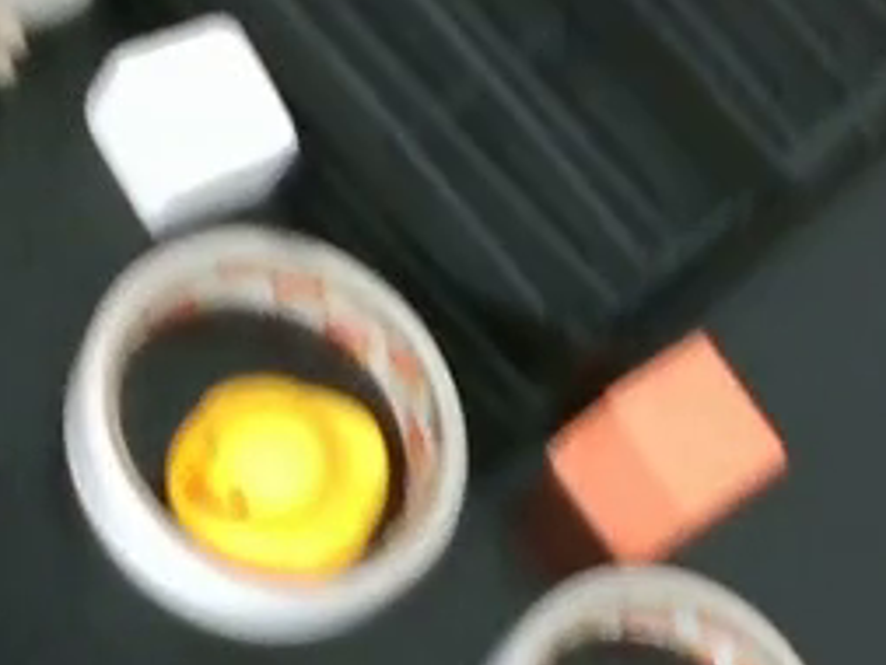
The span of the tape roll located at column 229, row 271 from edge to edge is 9.6cm.
